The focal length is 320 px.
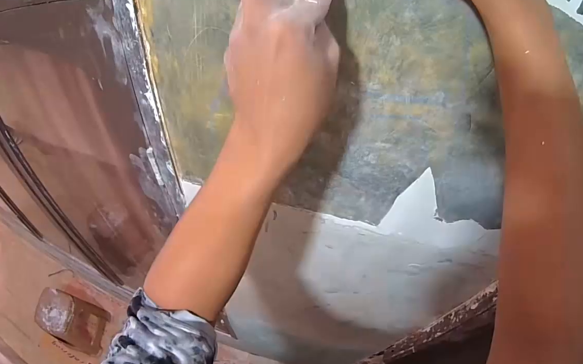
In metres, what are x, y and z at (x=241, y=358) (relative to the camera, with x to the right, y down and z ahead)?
(-0.303, 1.135, 1.792)

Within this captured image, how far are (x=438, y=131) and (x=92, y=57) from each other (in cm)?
45.6

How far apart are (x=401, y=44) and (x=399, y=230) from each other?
27.6 centimetres

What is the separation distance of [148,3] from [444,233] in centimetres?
46.9

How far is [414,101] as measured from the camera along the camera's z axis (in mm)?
280

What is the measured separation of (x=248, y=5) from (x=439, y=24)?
15.5 centimetres

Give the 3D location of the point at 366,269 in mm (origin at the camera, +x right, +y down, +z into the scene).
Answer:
(134, 158, 545)

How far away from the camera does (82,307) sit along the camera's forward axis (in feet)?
5.369

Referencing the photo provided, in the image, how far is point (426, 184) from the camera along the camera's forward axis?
1.166ft

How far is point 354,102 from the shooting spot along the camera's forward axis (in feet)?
0.986

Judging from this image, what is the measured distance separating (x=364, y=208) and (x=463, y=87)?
21.7 cm

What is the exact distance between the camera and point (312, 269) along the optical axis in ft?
1.980

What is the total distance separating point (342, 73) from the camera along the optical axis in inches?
11.08

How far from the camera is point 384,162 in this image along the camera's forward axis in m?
0.350

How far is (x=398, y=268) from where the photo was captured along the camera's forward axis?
522mm

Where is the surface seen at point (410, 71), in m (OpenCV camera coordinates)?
(0.107, -0.097, 0.258)

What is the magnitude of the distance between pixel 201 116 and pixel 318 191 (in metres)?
0.179

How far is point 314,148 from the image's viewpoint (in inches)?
14.28
